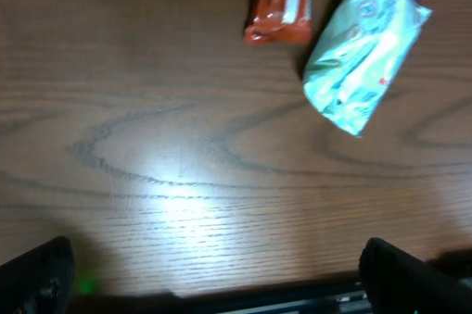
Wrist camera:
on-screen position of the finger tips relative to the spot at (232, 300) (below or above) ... above
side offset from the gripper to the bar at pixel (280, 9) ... 5 cm to the right
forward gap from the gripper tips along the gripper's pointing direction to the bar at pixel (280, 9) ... 17 cm
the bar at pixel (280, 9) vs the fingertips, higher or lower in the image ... higher
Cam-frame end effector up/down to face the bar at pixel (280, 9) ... up
